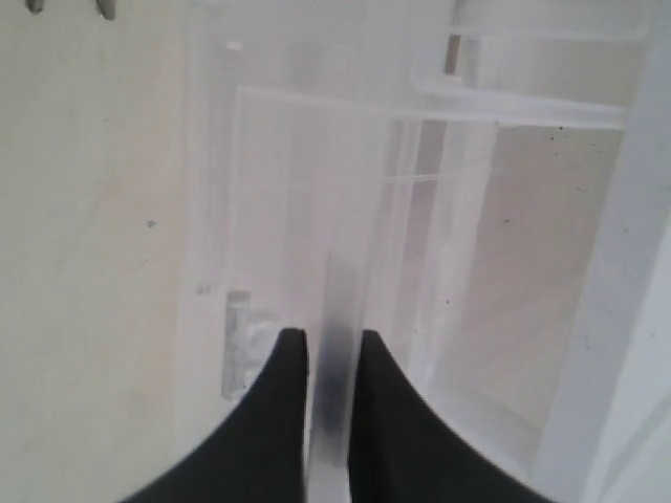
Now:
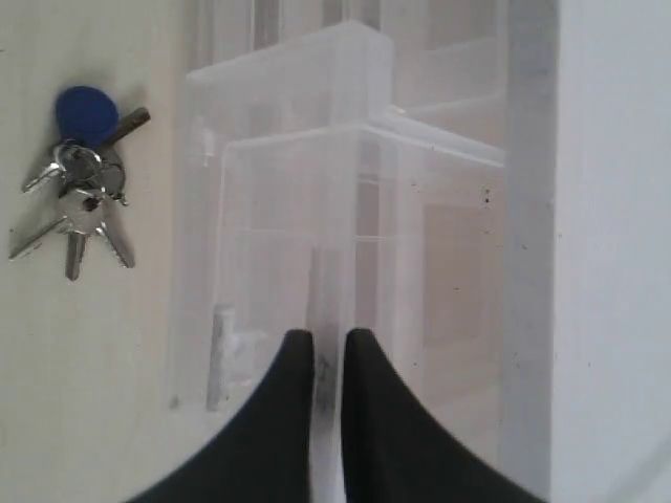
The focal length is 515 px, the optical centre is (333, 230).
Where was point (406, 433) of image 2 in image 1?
on the gripper
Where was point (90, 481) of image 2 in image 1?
[33, 260]
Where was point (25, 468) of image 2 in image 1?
out of view
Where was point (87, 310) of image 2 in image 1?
[45, 57]
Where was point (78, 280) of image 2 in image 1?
[36, 14]
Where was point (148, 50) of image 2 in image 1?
out of view
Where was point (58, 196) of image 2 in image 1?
out of view
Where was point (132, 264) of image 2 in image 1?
[108, 16]
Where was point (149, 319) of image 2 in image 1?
[122, 93]
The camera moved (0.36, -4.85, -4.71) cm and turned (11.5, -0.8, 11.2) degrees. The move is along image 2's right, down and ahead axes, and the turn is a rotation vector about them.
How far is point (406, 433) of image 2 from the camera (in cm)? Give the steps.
Match in image 1: it moves with the camera, so can't triangulate
Depth ≈ 7.7 cm
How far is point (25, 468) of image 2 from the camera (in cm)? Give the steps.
Match in image 1: out of view, so can't triangulate
Depth ≈ 27.1 cm
